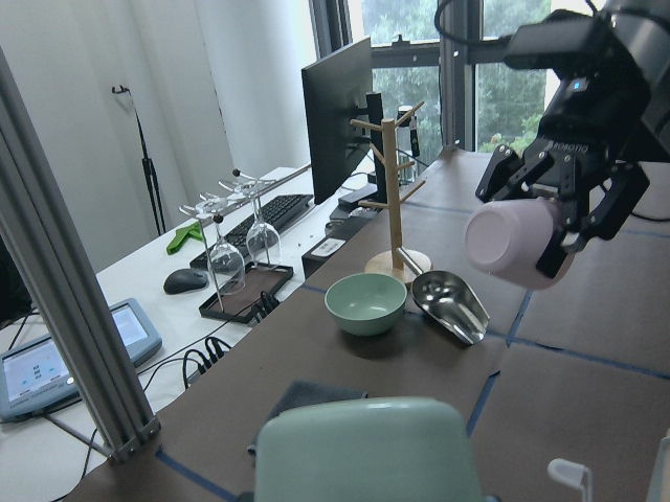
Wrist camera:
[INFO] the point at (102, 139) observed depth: 105 inches
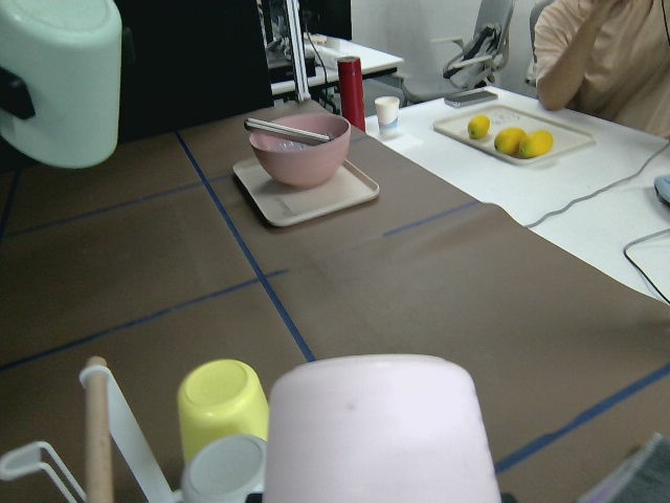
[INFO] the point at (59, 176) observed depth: 46 inches
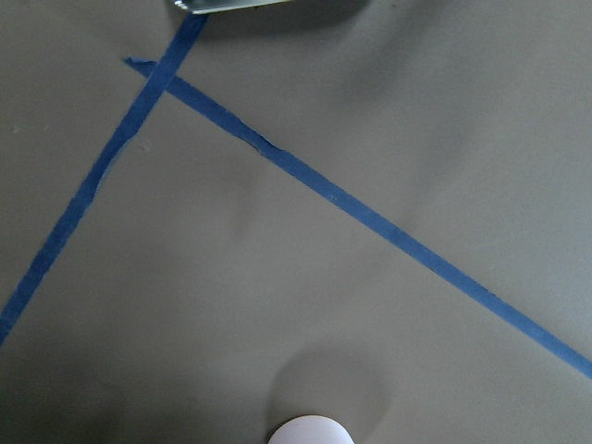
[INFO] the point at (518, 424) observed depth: 12 inches
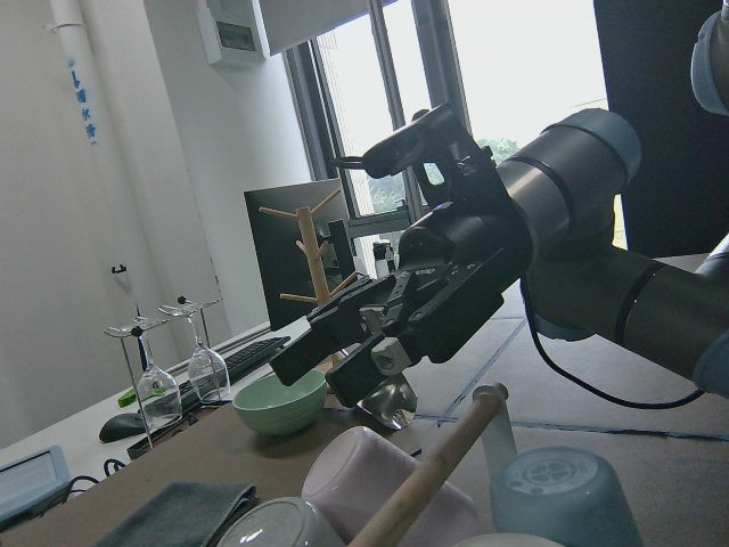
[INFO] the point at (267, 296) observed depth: 46 inches
